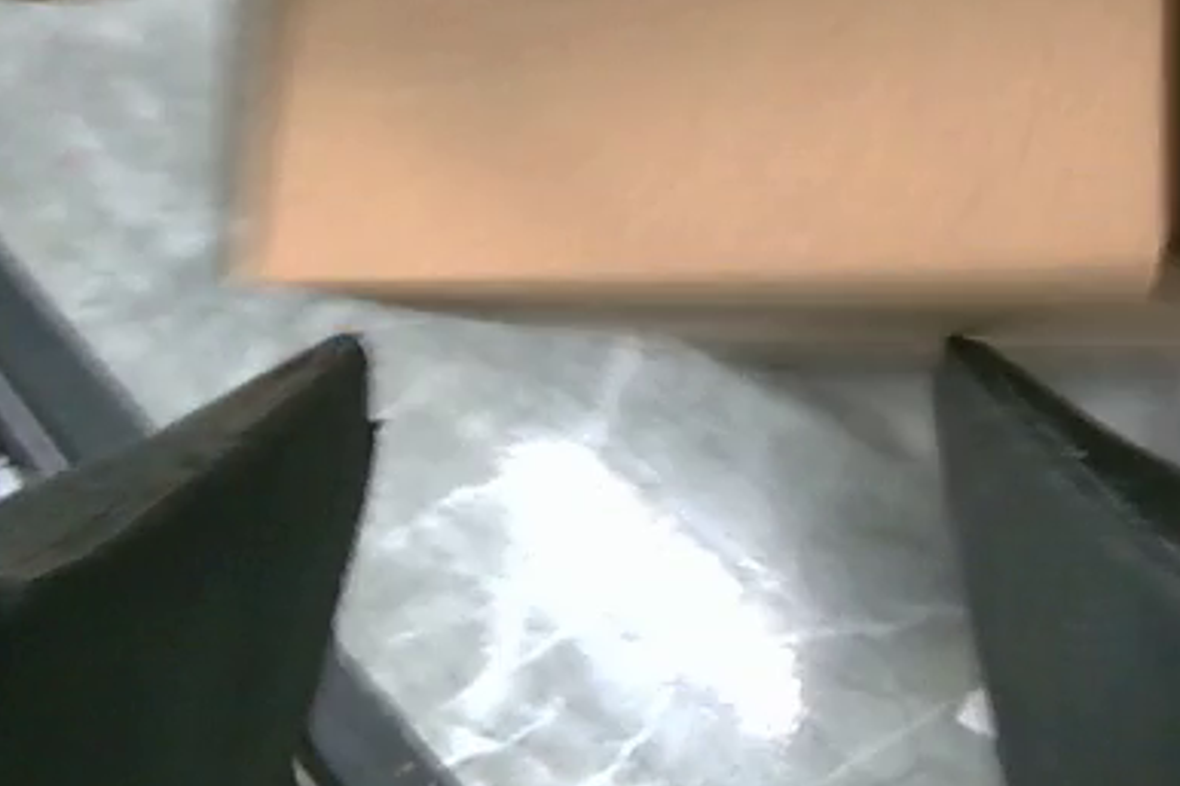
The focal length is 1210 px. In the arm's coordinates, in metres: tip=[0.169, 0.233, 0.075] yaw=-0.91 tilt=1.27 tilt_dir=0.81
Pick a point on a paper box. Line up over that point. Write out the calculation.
Paper box: pixel (716, 44)
Spot straight below the gripper: (649, 369)
Gap right in the picture ~ 0.022 m
Gap up in the picture ~ 0.026 m
Picture right, in the arm's axes = (cos(yaw), sin(yaw)) = (cos(-0.91), sin(-0.91)) = (0.614, -0.790)
Picture up, in the arm's axes = (-sin(yaw), cos(yaw)) = (0.790, 0.614)
Move = gap right * picture right + gap up * picture up = 0.022 * (0.614, -0.790) + 0.026 * (0.790, 0.614) = (0.034, -0.001) m
New position = tip + move = (0.169, 0.233) + (0.034, -0.001) = (0.203, 0.232) m
Distance to move = sqrt(0.034**2 + (-0.001)**2) = 0.034 m
Lined up already (within 0.02 m)? 0.034 >= 0.02, so no
